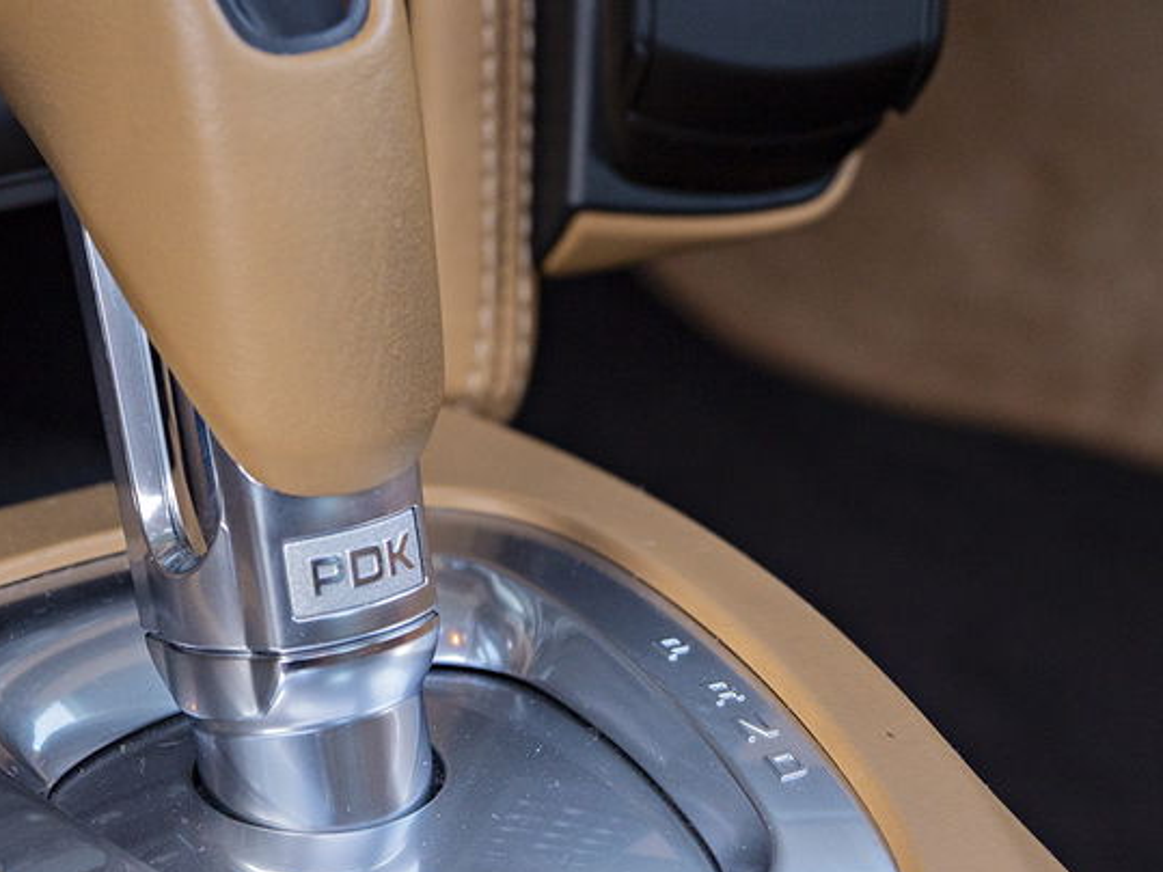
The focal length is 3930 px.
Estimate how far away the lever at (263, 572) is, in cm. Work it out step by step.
Opposite edges: (83, 232), (416, 808)
Actual size ≈ 8.6 cm
Size in pixels = √((416 − 83)² + (808 − 232)²) = 665 px
Distance = focal length × actual size ÷ size in pixels = 3930 × 8.6 ÷ 665 = 50.8 cm
